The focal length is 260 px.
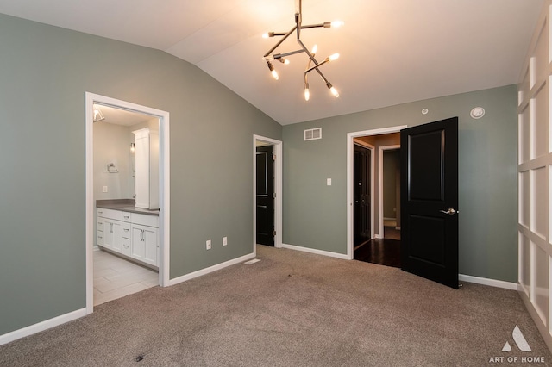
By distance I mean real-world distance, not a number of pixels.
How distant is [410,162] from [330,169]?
1.30 metres

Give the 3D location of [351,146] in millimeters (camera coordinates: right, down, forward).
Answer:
(1254, -609, 4312)

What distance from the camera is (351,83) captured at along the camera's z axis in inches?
138

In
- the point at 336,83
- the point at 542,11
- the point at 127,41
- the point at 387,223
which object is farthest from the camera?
the point at 387,223

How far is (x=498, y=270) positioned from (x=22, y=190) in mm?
5002

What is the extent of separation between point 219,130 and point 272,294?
2352mm

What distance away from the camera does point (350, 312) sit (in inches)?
99.3

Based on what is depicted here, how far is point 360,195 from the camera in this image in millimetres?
5371

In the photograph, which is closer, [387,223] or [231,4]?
[231,4]

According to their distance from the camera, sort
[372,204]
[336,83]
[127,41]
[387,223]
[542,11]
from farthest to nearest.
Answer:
[387,223], [372,204], [336,83], [127,41], [542,11]

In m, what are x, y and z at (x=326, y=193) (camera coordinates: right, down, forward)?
(0.89, 0.17, 4.55)

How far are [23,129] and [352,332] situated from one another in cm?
321

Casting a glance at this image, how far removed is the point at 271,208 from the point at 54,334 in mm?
3498

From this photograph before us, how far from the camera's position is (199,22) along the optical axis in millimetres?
2520

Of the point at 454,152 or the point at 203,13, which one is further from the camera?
the point at 454,152

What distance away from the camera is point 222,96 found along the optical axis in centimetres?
385

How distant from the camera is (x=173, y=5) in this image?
2221mm

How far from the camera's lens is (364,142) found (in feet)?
18.0

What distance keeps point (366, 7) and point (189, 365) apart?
319cm

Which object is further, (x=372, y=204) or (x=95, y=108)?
(x=372, y=204)

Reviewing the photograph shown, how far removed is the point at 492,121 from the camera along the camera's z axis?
315 centimetres

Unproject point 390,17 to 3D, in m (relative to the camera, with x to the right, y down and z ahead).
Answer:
(1.06, -1.54, 2.40)

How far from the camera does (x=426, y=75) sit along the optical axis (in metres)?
3.13
